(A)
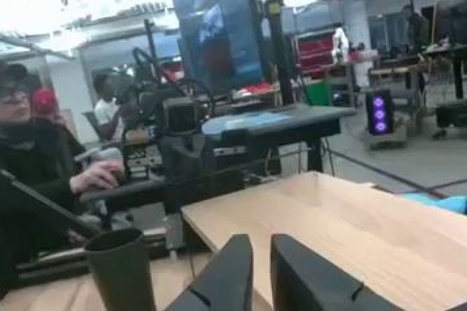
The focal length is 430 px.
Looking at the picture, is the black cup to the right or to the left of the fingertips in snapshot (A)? left
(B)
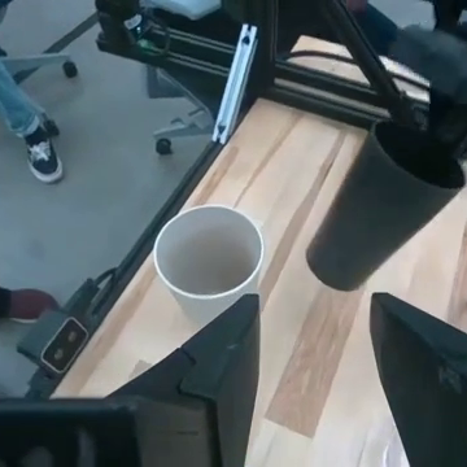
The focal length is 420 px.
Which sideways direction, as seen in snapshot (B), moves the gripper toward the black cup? right
